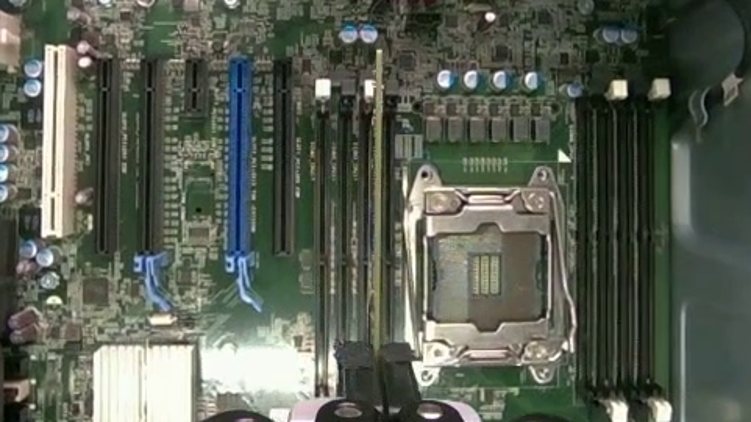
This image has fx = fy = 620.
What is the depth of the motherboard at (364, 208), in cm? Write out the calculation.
Real size ~ 30.6 cm
Endpoints: (17, 226), (668, 194)
Apparent size = sqrt((668 - 17)**2 + (226 - 194)**2) = 652 px
Depth = focal length * real size / apparent size = 620 * 30.6 / 652 = 29.1 cm
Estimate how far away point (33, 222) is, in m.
0.28
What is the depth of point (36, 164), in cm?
28.4
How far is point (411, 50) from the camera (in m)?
0.29
